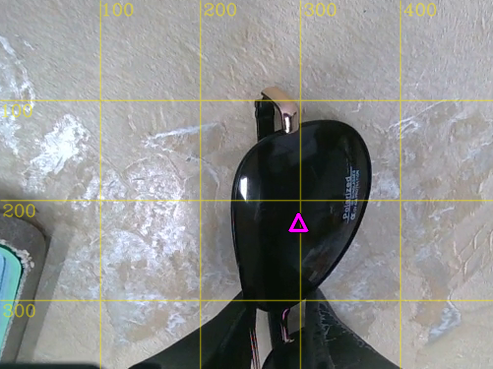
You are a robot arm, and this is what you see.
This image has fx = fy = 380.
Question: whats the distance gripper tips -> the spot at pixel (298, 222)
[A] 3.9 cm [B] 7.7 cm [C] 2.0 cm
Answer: [A] 3.9 cm

